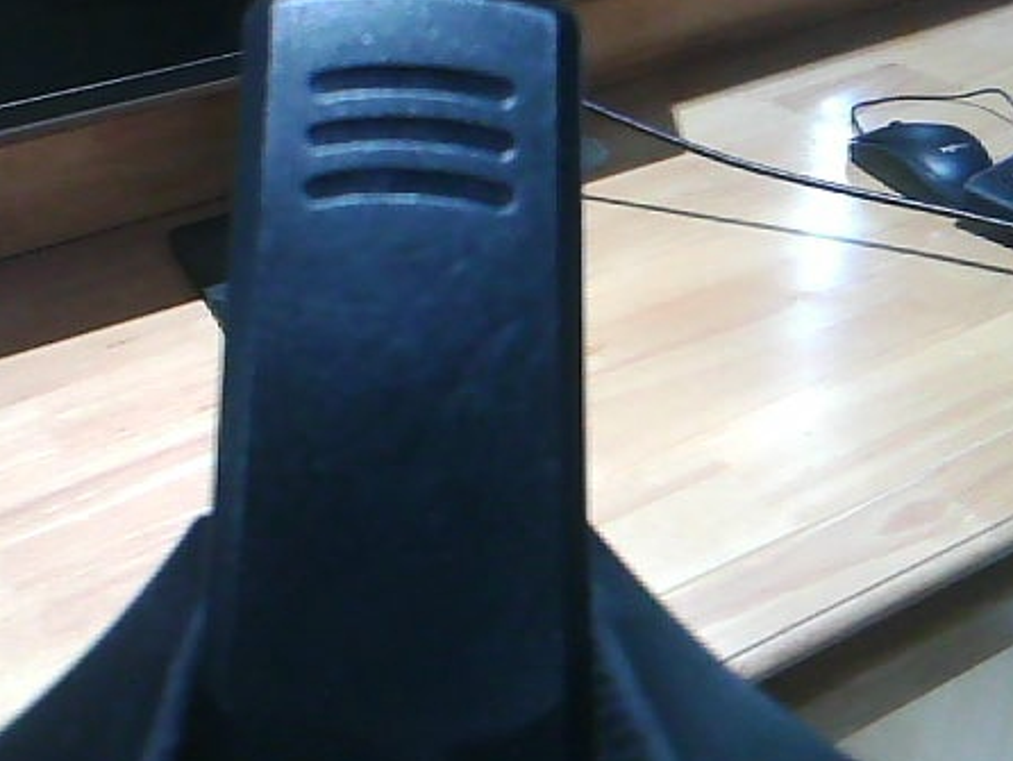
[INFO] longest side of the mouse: 0.089 meters
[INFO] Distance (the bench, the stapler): 0.551 meters
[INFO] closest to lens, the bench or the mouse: The bench
